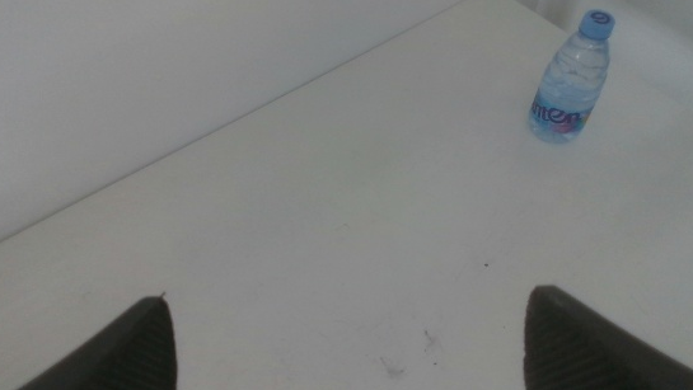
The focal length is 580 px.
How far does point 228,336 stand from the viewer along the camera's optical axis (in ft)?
1.868

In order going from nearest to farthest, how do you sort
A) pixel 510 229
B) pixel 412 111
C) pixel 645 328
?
pixel 645 328, pixel 510 229, pixel 412 111

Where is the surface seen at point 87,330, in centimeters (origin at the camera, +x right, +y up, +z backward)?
(-25.7, -13.5, -56.9)

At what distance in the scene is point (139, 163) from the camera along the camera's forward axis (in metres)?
0.675

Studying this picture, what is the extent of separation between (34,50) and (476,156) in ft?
1.575

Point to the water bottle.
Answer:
[571,79]

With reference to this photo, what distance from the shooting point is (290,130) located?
28.85 inches

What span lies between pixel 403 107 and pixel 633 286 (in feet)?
1.109

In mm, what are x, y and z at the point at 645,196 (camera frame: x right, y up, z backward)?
(333, -1, -656)

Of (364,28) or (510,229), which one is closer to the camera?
(510,229)

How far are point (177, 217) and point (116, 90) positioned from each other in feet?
0.513

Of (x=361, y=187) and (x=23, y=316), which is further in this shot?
(x=361, y=187)

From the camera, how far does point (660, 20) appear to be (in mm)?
854

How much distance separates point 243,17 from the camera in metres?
0.621

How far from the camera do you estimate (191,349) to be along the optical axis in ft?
1.836

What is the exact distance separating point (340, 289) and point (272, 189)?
6.00 inches

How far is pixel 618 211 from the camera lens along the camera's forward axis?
64.5 centimetres

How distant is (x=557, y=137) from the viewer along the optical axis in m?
0.670
